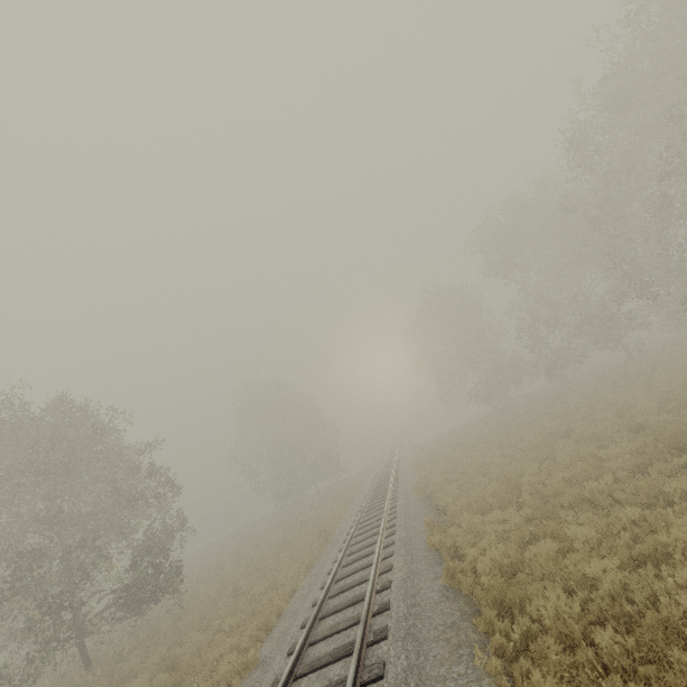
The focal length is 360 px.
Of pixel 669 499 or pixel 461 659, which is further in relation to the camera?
pixel 669 499

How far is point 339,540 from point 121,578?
9.33m

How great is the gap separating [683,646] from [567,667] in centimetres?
151

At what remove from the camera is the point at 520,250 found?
107 ft

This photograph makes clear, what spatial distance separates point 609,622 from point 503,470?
9.91 m

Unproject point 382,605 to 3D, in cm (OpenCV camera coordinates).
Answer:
(88, 586, 808)

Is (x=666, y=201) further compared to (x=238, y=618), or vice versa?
(x=666, y=201)

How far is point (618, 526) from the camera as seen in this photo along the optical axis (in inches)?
287

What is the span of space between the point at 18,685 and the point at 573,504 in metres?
19.2

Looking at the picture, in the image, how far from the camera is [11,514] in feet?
55.3

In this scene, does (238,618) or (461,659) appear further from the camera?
(238,618)

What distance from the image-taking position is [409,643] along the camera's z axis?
6.51 meters

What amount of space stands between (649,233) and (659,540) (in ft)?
71.0

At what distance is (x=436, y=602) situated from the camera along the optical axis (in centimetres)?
758

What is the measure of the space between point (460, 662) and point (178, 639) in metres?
14.1

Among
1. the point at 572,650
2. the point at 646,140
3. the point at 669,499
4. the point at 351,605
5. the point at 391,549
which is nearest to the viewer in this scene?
the point at 572,650

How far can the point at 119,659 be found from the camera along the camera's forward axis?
15.4m

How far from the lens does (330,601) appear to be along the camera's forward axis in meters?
9.95

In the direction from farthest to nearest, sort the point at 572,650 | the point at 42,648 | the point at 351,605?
1. the point at 42,648
2. the point at 351,605
3. the point at 572,650

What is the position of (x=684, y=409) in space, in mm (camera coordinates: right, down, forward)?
(11458, 2225, 11885)

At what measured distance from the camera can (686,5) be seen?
16718mm
